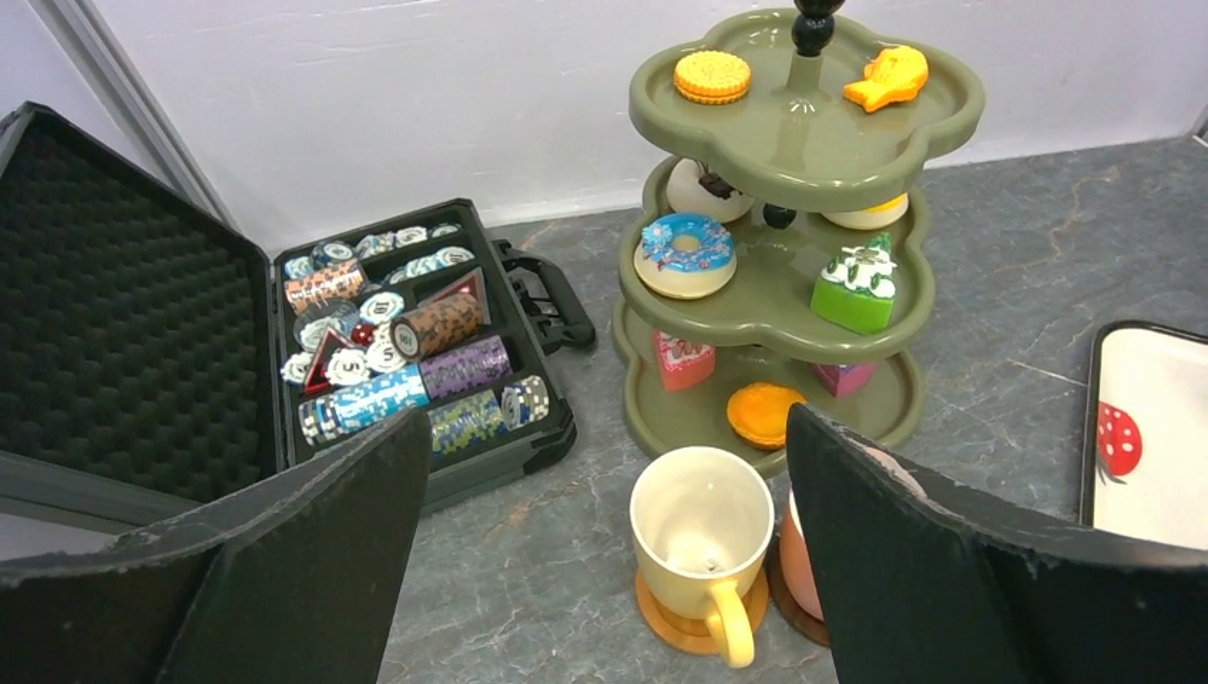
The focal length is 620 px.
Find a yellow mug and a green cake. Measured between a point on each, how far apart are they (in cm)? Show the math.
Yellow mug: pixel (703, 513), depth ≈ 39.8 cm
Green cake: pixel (854, 288), depth ≈ 37.7 cm
Difference across the image ≈ 16.9 cm
Depth difference = 39.8 - 37.7 = 2.1 cm
Total distance = √(difference across the image² + depth difference²) = √(16.9² + 2.1²) = 17.0 cm
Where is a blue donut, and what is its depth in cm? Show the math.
Location: (698, 227)
Edges: (641, 242), (732, 242)
Span in pixels = 732 - 641 = 91 px
True span ≈ 6.2 cm
Distance = focal length × true span / span in pixels = 620 × 6.2 / 91 = 42.2 cm
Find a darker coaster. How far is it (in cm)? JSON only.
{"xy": [782, 602], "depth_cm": 40.1}
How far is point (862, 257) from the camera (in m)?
0.39
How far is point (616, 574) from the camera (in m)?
0.43
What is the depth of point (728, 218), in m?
0.46
